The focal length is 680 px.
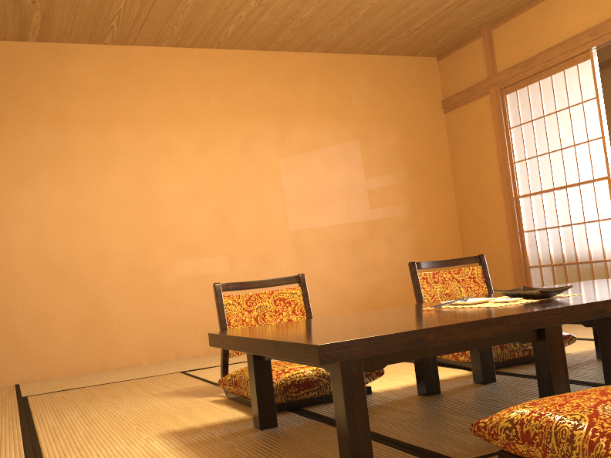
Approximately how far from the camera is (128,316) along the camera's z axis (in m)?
5.19

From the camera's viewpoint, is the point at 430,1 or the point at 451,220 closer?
the point at 430,1

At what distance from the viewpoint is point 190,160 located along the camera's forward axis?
5513 millimetres

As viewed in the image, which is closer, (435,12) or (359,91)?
(435,12)

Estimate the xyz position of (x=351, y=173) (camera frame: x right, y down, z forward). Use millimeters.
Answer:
(409, -492, 6092)

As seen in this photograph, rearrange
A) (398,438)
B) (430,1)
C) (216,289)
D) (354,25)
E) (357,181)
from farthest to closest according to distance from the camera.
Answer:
(357,181), (354,25), (430,1), (216,289), (398,438)

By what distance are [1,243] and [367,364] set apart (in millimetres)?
3820

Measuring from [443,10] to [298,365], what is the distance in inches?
141

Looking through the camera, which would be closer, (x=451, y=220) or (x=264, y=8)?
(x=264, y=8)

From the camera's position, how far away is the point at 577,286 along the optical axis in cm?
298

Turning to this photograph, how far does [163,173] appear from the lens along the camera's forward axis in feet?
17.8

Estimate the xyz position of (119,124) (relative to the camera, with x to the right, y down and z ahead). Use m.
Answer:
(-1.44, -0.81, 5.32)

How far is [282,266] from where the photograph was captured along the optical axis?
5.73m

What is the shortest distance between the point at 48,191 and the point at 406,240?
10.1 ft

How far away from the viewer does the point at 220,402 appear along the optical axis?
124 inches

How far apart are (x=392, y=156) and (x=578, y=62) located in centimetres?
181

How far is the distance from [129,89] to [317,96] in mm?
1635

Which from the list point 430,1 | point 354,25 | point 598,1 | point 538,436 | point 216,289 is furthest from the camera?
point 354,25

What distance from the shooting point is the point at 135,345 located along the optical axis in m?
5.18

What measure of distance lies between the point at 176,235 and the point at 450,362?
2.69 meters

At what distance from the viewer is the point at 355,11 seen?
5.22 meters

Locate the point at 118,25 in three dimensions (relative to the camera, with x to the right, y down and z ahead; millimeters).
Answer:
(-1369, -1487, 4993)

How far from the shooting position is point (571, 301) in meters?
2.16
